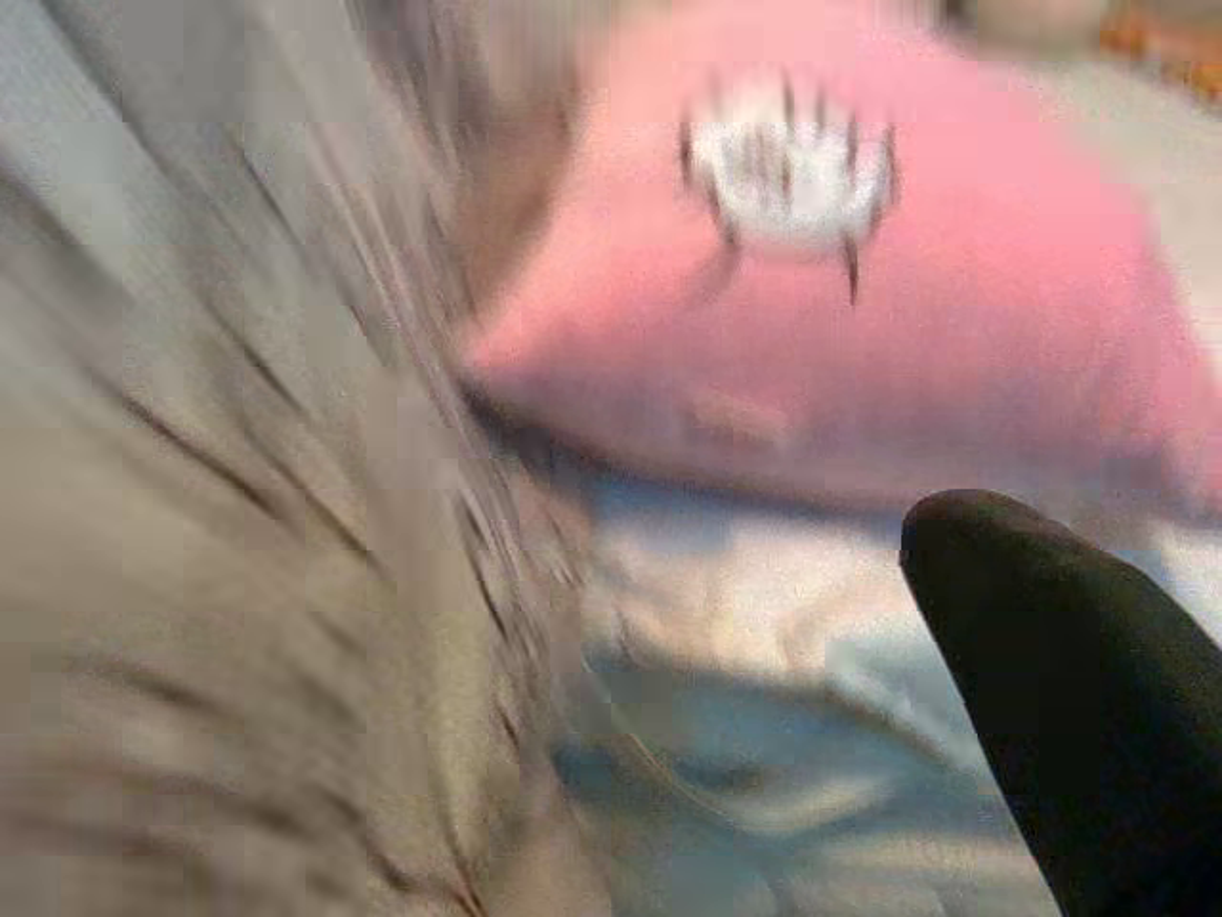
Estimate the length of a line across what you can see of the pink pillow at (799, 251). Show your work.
Real size ≈ 20.9 cm
Endpoints: (538, 244), (1162, 262)
Size in the image = sqrt((1162 - 538)^2 + (262 - 244)^2) = 624 px
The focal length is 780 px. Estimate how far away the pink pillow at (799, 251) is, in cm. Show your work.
Depth = focal length * real size / size in the image = 780 * 20.9 / 624 = 26.1 cm
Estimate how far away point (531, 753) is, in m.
0.264
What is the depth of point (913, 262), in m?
0.245
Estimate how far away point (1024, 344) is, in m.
0.242
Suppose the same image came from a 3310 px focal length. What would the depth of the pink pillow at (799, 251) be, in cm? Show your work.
Depth = focal length * real size / size in the image = 3310 * 20.9 / 624 = 110.9 cm
